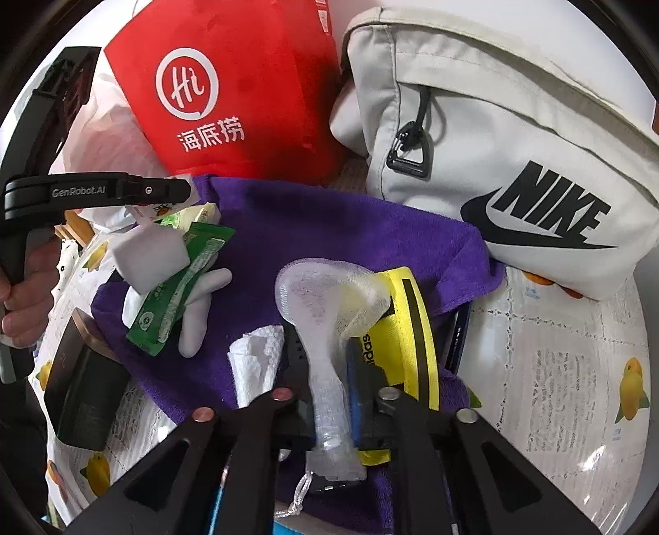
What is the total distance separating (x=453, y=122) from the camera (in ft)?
0.41

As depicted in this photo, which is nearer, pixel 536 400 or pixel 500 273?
pixel 536 400

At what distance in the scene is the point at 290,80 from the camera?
155mm

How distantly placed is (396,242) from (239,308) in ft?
0.44

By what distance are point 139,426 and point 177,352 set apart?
9.2 centimetres

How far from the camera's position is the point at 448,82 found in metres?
0.11

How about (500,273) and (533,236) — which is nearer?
(533,236)

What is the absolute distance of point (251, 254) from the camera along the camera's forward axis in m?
0.22

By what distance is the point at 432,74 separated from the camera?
109 mm

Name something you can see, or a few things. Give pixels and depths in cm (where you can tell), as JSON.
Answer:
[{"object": "white foam net", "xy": [330, 313]}, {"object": "purple towel", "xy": [330, 231], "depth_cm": 21.6}, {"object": "green packet", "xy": [181, 296], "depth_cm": 16.7}, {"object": "folded paper towel", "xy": [255, 362], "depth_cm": 14.7}, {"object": "pale Nike bag", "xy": [515, 165], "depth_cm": 11.5}, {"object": "black box", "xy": [82, 391]}]

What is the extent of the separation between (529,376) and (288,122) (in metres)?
0.28

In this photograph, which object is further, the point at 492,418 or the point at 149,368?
the point at 149,368

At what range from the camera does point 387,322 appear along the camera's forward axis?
13.0 cm

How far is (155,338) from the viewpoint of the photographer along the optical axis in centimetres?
14.9

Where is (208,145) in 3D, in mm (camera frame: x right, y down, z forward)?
(-137, -145, 221)

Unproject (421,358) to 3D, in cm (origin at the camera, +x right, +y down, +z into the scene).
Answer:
(4.1, 3.7, 11.2)

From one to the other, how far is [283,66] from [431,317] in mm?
215

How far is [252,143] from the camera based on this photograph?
21.2 centimetres
